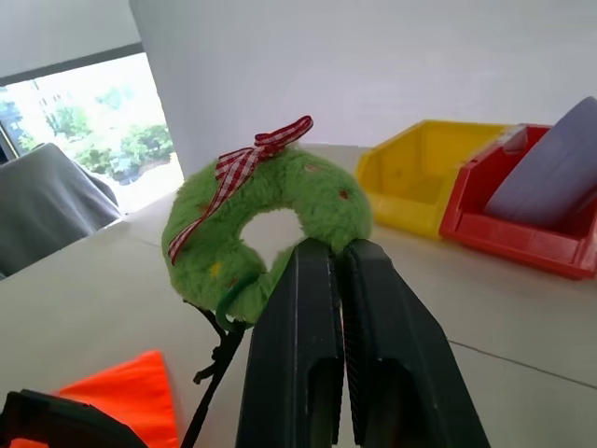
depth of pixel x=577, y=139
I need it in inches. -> 12.3in.
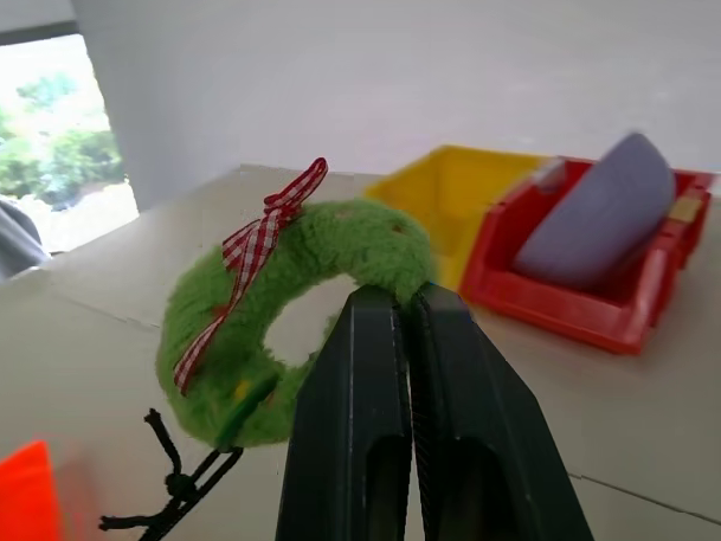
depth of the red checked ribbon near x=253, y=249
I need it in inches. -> 4.2in.
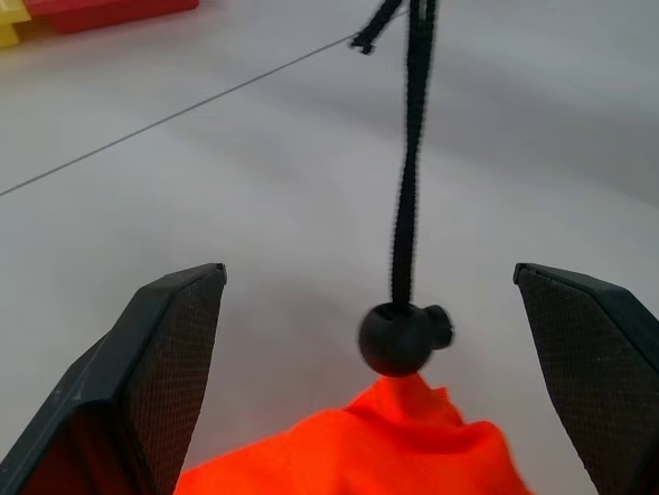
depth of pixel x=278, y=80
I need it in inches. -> 11.0in.
